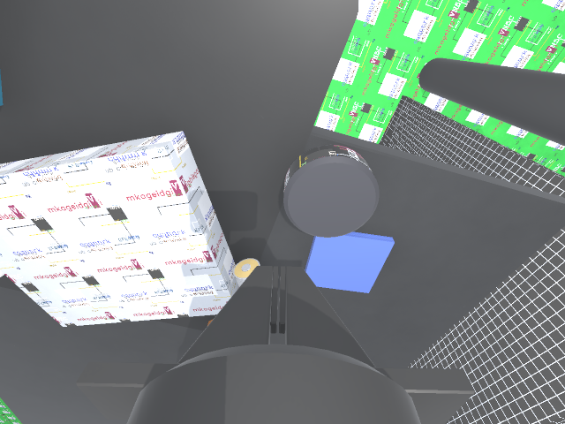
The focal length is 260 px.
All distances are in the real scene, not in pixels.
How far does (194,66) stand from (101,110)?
0.311 ft

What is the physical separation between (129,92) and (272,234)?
0.19 m

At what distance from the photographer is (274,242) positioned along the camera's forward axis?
30.4cm

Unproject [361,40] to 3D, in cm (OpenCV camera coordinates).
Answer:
(22.3, -48.6, 72.9)

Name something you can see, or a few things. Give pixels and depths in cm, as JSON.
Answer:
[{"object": "tile", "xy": [348, 261], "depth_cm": 30.4}, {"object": "can", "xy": [330, 192], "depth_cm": 22.2}, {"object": "box", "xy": [115, 233], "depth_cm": 24.8}]

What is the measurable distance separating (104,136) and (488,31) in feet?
3.17

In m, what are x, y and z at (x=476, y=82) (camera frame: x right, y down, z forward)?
(0.402, -0.269, 0.535)

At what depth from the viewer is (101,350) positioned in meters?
0.46

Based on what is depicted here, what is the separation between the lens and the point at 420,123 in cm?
66.8

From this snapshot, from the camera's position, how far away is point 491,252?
300mm

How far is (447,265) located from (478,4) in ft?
2.54

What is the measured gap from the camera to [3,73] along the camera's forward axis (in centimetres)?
21.2

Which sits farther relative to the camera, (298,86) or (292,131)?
(292,131)

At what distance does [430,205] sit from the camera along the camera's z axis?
0.878ft

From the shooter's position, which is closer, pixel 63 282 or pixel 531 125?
pixel 63 282

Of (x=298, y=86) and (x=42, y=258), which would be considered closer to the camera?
(x=298, y=86)

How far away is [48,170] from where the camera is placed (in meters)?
0.21

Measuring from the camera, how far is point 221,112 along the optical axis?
0.730ft
